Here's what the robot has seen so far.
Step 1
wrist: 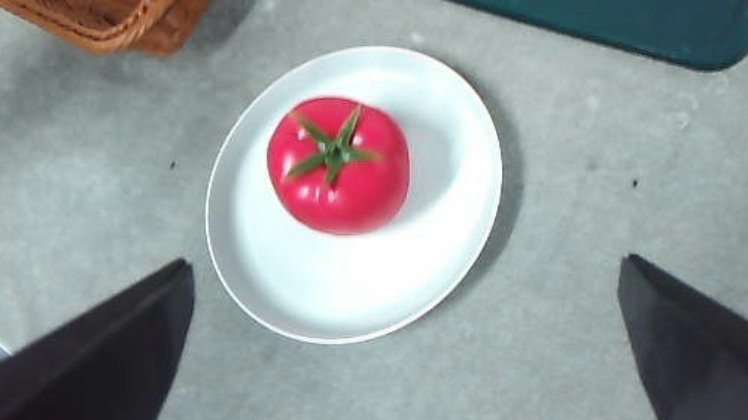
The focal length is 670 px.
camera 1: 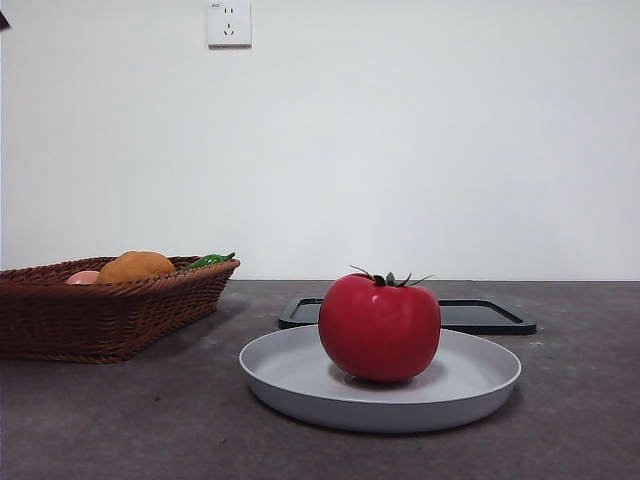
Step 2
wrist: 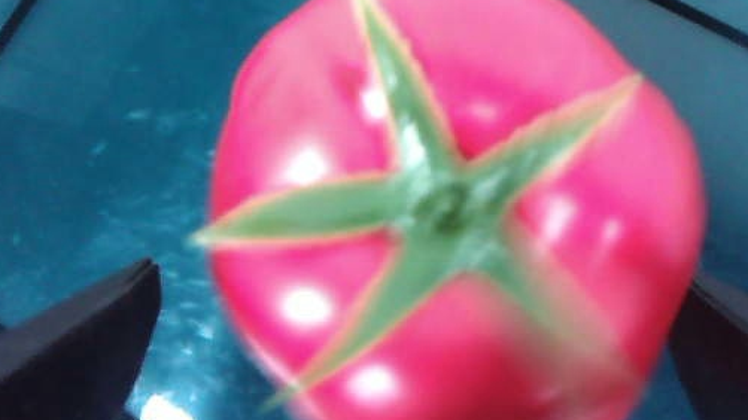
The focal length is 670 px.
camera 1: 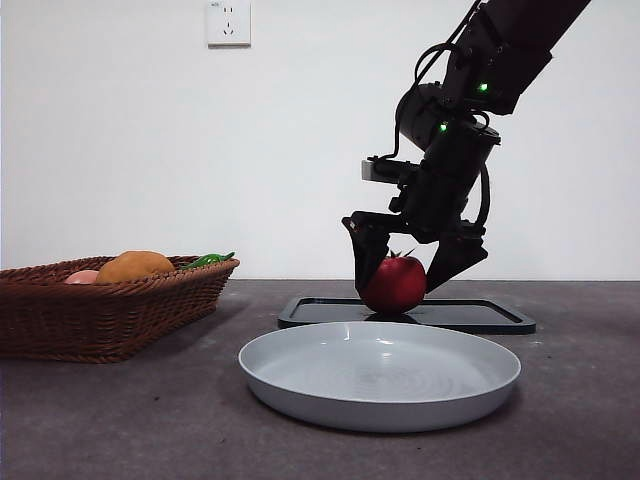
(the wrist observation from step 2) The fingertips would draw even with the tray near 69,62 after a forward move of 2.0 in.
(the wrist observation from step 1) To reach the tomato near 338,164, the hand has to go left.
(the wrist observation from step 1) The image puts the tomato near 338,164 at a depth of 14.1 in.
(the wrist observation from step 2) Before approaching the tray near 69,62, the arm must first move 3.2 in to the left and 1.0 in up.
